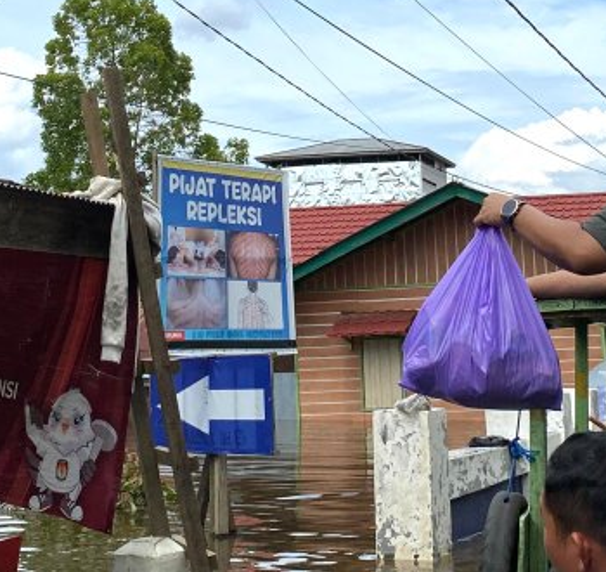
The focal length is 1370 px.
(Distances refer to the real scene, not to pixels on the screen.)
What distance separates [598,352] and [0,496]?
1954 cm

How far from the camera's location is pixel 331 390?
2554 centimetres

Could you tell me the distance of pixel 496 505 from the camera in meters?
6.80

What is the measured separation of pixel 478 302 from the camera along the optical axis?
15.4ft

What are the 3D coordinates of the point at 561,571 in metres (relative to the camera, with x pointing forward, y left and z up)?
(2.60, -0.49, -0.53)

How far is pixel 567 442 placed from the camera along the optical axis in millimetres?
2637

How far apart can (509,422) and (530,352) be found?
33.9 ft

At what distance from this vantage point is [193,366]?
34.6 ft

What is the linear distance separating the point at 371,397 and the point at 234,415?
14.7m

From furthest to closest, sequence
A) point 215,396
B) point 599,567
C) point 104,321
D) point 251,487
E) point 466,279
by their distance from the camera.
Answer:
point 251,487 → point 215,396 → point 104,321 → point 466,279 → point 599,567

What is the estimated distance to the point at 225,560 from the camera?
10.8m

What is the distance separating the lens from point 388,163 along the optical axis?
41042 millimetres

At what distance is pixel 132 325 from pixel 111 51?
2157 cm

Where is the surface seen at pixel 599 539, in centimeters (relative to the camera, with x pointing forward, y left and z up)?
(250, -54, -46)

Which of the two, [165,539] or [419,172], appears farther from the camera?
[419,172]

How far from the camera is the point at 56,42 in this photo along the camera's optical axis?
28.5 m

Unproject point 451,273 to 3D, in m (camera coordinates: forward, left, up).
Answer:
(4.84, -0.52, 0.05)

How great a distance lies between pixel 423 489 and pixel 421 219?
14518mm

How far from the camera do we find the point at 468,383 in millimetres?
4668

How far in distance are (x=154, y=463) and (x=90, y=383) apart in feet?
1.81

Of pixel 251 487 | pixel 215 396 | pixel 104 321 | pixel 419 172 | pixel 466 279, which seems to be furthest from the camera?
pixel 419 172

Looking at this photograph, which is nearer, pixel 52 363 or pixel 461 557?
pixel 52 363

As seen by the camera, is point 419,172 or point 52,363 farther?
point 419,172
